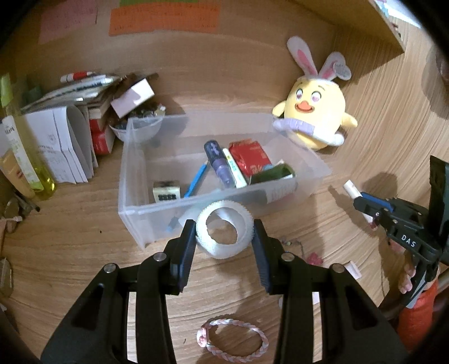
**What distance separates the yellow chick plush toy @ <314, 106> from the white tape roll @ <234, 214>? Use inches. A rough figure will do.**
~12 inches

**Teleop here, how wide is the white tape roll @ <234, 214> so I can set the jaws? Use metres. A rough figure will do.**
~0.04 metres

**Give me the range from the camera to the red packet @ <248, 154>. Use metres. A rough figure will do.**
~0.28 metres

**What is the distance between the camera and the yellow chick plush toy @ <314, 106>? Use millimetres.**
~304 millimetres

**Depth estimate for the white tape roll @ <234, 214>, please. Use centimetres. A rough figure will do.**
~12 centimetres

